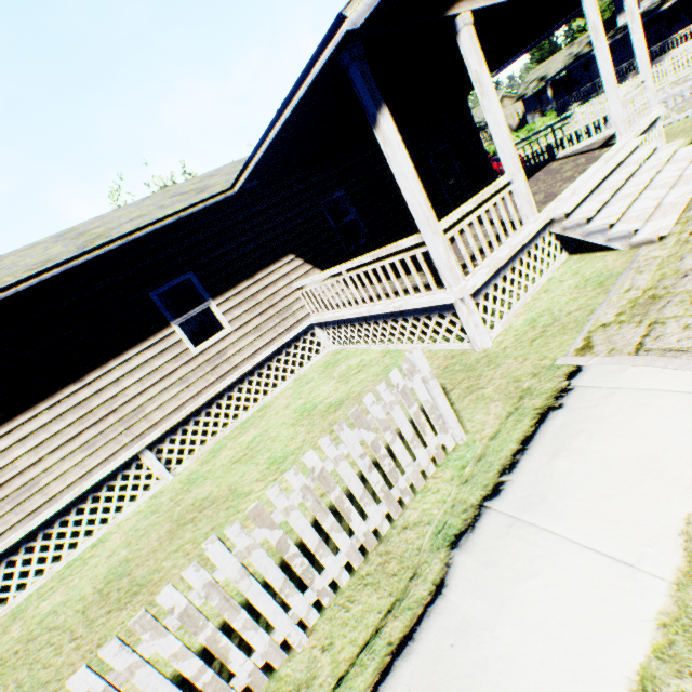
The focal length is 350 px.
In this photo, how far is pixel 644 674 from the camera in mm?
1791

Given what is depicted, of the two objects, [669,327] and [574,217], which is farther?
[574,217]

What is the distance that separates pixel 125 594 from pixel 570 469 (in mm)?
5867

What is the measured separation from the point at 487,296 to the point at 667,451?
5033mm

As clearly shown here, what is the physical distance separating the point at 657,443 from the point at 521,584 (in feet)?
5.19

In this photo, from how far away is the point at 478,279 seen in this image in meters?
5.23

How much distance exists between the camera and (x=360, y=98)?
444 cm

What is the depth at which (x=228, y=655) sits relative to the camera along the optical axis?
2.61 metres

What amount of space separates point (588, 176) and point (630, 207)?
1178mm

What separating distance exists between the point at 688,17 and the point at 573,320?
45975 millimetres

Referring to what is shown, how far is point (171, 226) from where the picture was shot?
735 centimetres

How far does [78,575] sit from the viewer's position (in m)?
6.01

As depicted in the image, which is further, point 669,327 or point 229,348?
point 229,348

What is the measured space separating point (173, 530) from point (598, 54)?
522 inches

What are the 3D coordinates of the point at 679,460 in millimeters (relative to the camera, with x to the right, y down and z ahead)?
(2487, 851, 2580)

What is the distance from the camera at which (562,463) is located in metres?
3.04

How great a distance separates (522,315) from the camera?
5.88m

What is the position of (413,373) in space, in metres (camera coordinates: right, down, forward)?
(0.71, 0.29, 3.63)

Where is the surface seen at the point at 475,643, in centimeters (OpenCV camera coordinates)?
(85, 195, 227)

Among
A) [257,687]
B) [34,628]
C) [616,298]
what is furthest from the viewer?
[34,628]

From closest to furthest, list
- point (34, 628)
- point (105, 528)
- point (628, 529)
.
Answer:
point (628, 529) < point (34, 628) < point (105, 528)

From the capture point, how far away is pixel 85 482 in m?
6.71

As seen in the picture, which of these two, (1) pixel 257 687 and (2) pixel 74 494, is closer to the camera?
(1) pixel 257 687
